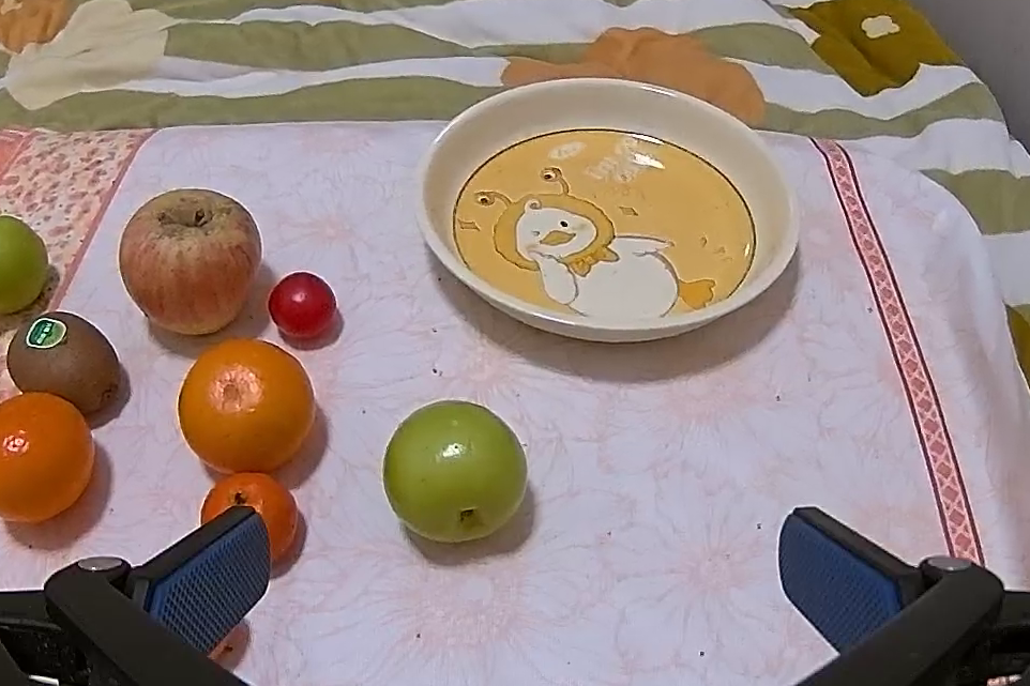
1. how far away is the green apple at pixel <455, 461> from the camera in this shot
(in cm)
28.8
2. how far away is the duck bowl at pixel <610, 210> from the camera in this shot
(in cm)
43.5
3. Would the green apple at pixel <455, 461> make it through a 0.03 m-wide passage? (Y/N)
N.
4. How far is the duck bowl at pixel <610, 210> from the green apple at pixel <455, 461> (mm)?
200
